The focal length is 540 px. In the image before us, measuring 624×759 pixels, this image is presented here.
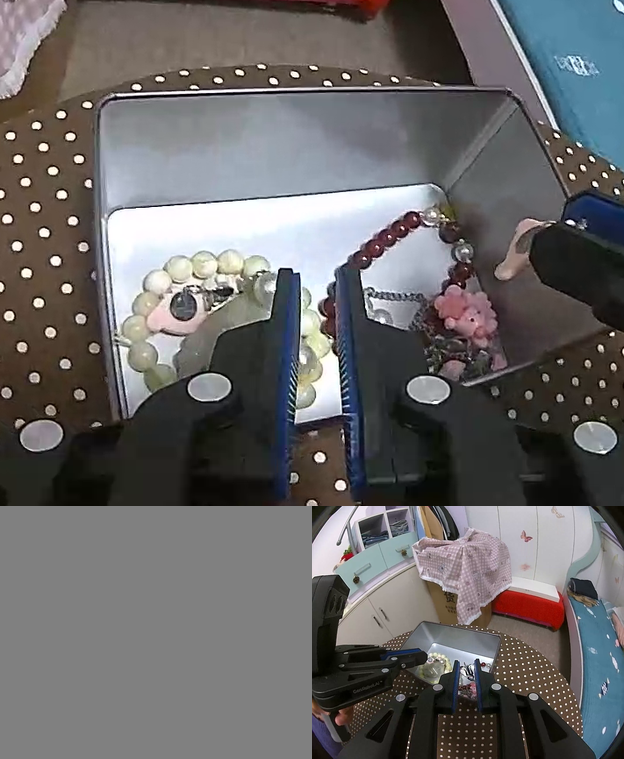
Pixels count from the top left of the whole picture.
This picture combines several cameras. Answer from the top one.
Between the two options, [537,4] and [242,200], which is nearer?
[242,200]

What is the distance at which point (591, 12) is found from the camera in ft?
2.982

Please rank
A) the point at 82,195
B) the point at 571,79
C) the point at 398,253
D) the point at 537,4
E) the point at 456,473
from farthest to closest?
the point at 537,4 > the point at 571,79 > the point at 398,253 > the point at 82,195 > the point at 456,473

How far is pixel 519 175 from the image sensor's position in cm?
18.4

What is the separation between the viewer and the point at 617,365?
0.222 m

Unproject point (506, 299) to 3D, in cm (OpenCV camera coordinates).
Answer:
(7.4, 2.0, 19.9)

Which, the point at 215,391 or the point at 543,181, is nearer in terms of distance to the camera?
the point at 215,391

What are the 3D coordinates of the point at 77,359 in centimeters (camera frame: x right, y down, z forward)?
(-7.8, 3.9, 17.0)

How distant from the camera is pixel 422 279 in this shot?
215 millimetres

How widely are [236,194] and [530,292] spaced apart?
0.114 metres

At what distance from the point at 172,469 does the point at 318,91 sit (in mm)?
118

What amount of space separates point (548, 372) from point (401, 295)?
7.5cm

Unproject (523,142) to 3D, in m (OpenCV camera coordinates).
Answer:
(0.075, -0.037, 0.179)

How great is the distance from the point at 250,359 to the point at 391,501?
3.6 cm

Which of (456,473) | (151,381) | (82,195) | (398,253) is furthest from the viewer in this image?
(398,253)

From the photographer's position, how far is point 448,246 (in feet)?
0.733

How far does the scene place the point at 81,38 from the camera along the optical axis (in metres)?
1.088

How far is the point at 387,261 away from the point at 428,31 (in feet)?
4.451

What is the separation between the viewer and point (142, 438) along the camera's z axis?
74 millimetres

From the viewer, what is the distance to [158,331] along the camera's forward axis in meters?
0.177

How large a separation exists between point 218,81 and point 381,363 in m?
0.180

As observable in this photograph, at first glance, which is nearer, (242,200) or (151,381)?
(151,381)

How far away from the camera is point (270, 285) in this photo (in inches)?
7.48
